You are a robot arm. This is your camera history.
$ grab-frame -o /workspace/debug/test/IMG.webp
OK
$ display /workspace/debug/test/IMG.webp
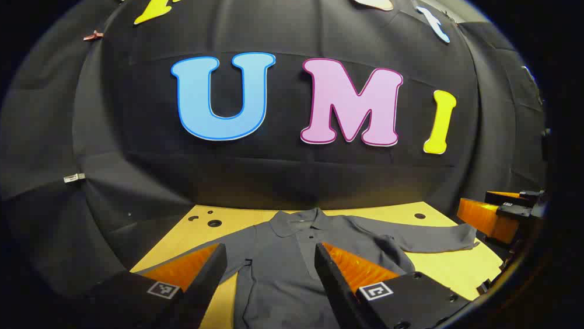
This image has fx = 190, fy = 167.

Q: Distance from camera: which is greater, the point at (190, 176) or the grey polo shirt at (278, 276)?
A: It's the point at (190, 176).
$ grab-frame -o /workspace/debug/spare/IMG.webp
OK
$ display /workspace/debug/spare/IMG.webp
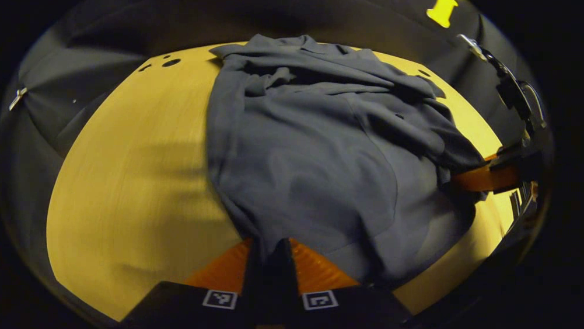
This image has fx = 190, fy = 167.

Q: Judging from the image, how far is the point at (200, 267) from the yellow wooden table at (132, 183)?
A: Somewhere around 13.3 centimeters.
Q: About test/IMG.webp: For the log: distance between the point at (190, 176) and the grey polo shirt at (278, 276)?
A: About 49.9 centimeters, straight-line.
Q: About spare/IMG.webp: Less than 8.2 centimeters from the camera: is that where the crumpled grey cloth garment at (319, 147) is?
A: no
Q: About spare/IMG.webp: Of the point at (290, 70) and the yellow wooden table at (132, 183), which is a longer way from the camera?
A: The more distant is the point at (290, 70).
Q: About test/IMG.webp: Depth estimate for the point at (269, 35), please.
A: Looks like 44.0 centimeters.
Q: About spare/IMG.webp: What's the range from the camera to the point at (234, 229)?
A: Its depth is about 14.1 centimeters.
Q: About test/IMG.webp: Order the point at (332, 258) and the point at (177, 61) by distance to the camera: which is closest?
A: The closer one is the point at (332, 258).
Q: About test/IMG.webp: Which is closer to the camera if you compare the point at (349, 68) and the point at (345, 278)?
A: The point at (345, 278) is closest.
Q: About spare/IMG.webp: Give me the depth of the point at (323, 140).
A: Around 19.3 centimeters.
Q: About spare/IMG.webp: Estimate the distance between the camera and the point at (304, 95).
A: The depth is 22.9 centimeters.
